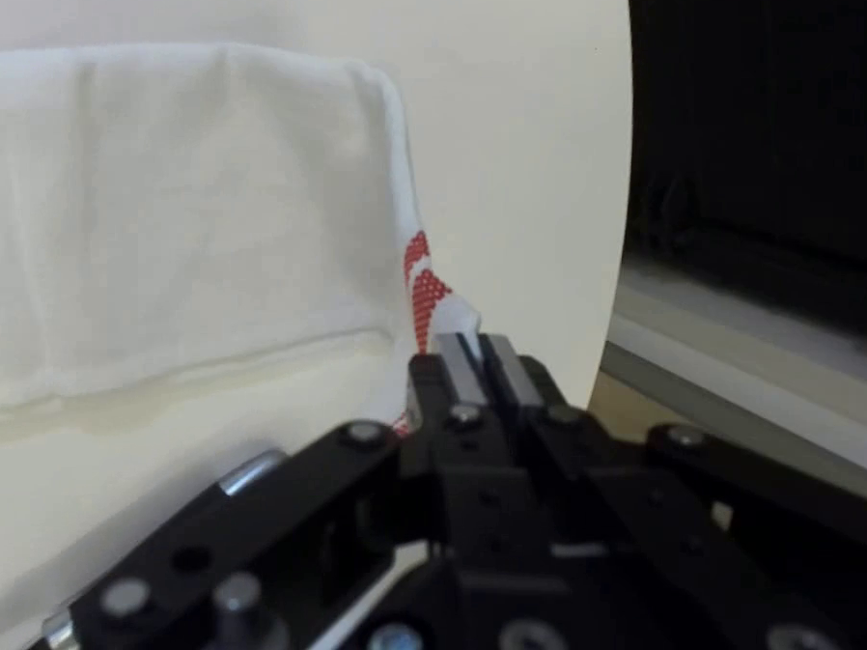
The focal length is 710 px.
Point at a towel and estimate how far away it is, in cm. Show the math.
Pixel: (44, 223)
Endpoints: (83, 48), (99, 391)
Size in the image = sqrt((99 - 83)**2 + (391 - 48)**2) = 343 px
Physical size ~ 13.4 cm
Depth = focal length * physical size / size in the image = 710 * 13.4 / 343 = 27.7 cm
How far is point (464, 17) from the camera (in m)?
0.309
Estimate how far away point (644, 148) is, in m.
0.727
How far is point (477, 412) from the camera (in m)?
0.128
